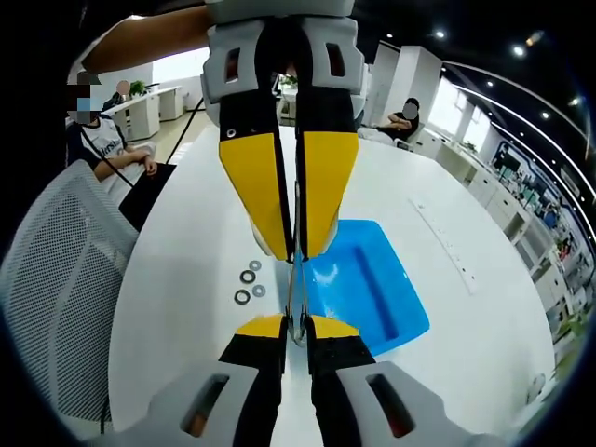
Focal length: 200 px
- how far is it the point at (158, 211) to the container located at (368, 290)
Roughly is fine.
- around 35 centimetres
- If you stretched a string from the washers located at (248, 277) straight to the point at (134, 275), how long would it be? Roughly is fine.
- around 16 centimetres
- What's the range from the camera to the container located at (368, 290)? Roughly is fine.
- around 24 centimetres
